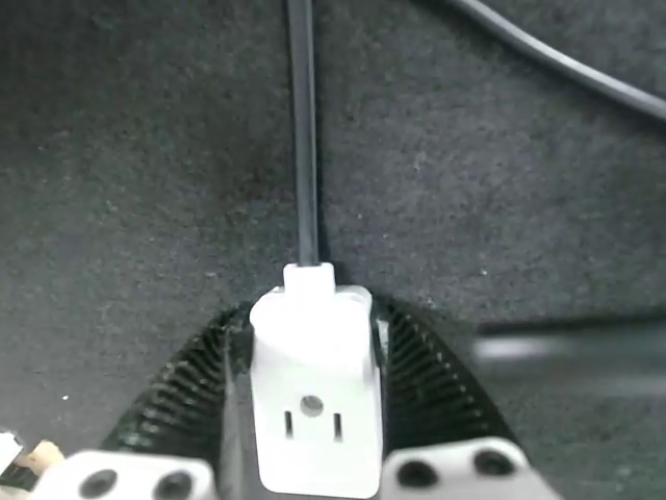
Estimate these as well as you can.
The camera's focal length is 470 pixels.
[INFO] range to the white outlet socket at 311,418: 12.1 cm
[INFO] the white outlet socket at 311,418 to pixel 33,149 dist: 9.5 cm
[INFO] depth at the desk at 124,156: 11.1 cm
